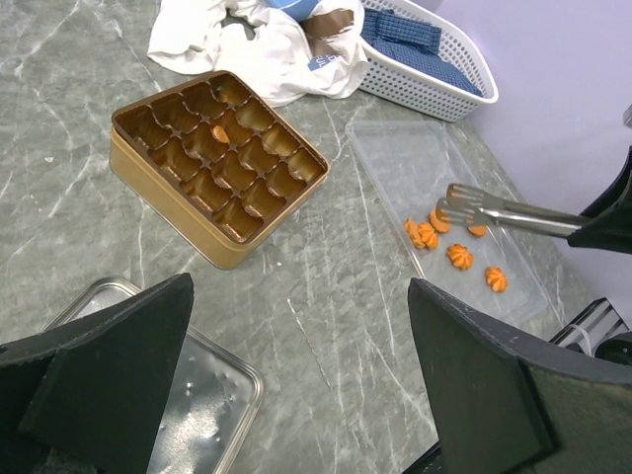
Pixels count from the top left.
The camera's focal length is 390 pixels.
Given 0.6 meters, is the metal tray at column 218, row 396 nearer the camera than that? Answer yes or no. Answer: Yes
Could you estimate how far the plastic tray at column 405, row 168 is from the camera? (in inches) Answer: Approximately 25.4 inches
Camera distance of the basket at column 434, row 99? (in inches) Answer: Approximately 27.7 inches
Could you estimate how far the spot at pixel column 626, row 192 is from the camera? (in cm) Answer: Approximately 41.5 centimeters
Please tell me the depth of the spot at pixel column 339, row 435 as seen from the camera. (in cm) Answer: Approximately 38.5 centimeters
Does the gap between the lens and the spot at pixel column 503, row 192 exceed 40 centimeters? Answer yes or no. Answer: Yes
